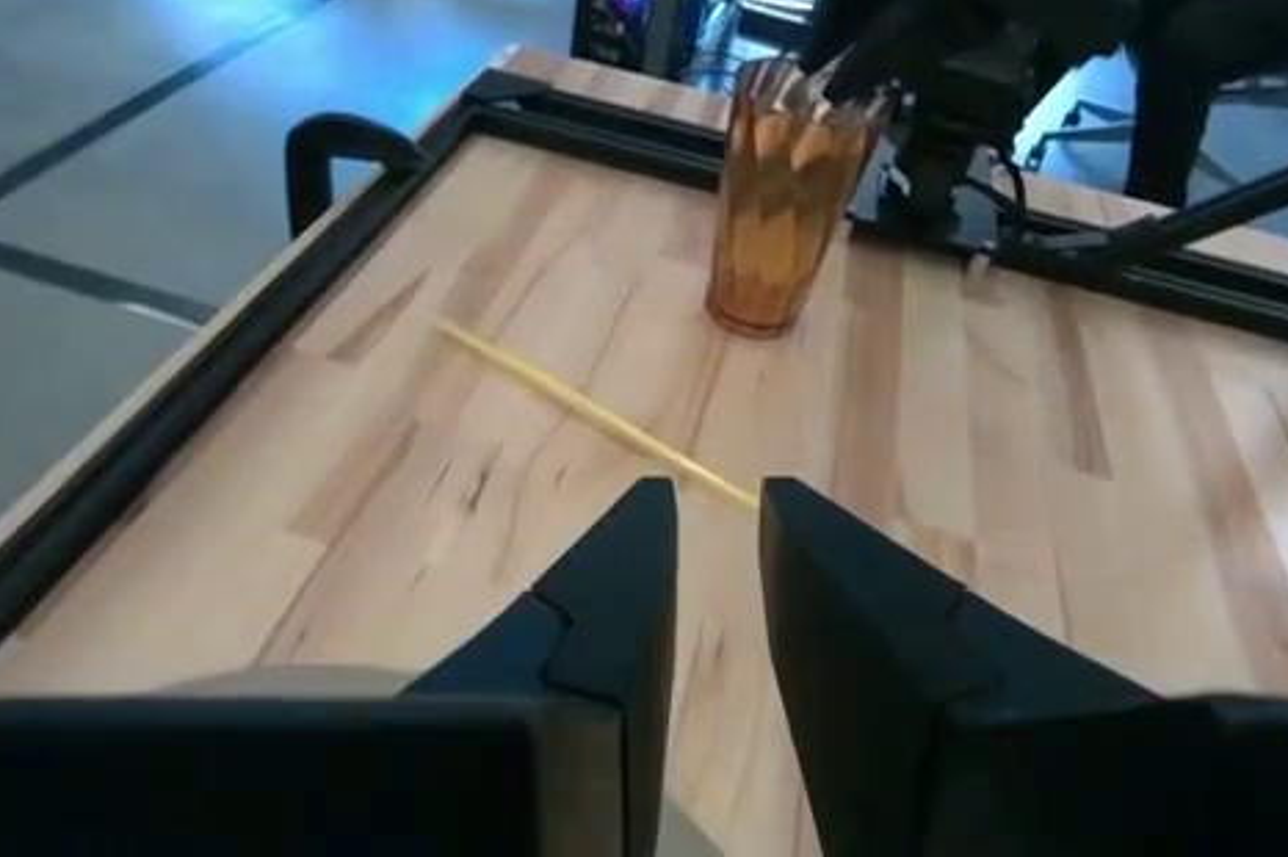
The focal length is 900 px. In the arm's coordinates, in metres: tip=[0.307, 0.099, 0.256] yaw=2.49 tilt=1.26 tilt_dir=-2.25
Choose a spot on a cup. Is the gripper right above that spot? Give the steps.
Cup: at (797, 139)
Spot straight below the gripper: below the image
Gap right in the image ~ 0.083 m
Gap up in the image ~ 0.380 m
Image right, in the arm's axes = (cos(yaw), sin(yaw)) = (cos(2.49), sin(2.49)) = (-0.795, 0.606)
Image up, in the arm's axes = (-sin(yaw), cos(yaw)) = (-0.606, -0.795)
Move = gap right * image right + gap up * image up = 0.083 * (-0.795, 0.606) + 0.380 * (-0.606, -0.795) = (-0.296, -0.252) m
Goal = tip + move = (0.307, 0.099) + (-0.296, -0.252) = (0.011, -0.153) m
Length of the move = sqrt((-0.296)**2 + (-0.252)**2) = 0.389 m
Lined up (within 0.02 m)? 0.389 >= 0.02, so no
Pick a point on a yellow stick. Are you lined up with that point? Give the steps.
Yellow stick: at (515, 369)
Spot straight below the gripper: below the image
Gap right in the image ~ -0.064 m
Gap up in the image ~ 0.339 m
Image right, in the arm's axes = (cos(yaw), sin(yaw)) = (cos(2.49), sin(2.49)) = (-0.795, 0.606)
Image up, in the arm's axes = (-sin(yaw), cos(yaw)) = (-0.606, -0.795)
Move = gap right * image right + gap up * image up = -0.064 * (-0.795, 0.606) + 0.339 * (-0.606, -0.795) = (-0.155, -0.308) m
Goal = tip + move = (0.307, 0.099) + (-0.155, -0.308) = (0.152, -0.209) m
Length of the move = sqrt((-0.155)**2 + (-0.308)**2) = 0.345 m
Lined up (within 0.02 m)? 0.345 >= 0.02, so no
